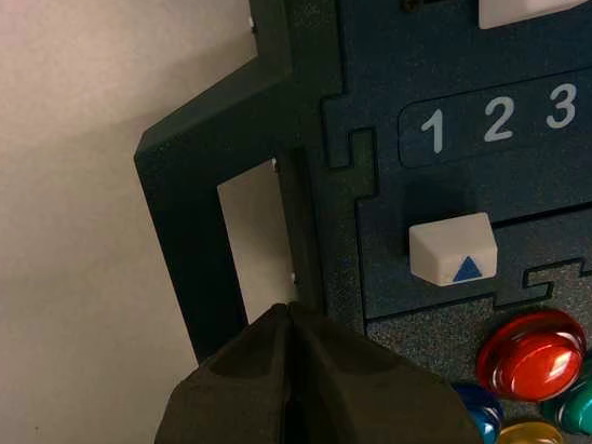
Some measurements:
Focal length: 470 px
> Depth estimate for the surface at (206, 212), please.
0.110 metres
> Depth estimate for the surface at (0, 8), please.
0.158 metres
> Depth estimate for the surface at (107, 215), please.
0.197 metres
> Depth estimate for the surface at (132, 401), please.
0.242 metres
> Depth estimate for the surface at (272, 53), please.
0.107 metres
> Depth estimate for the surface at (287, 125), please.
0.104 metres
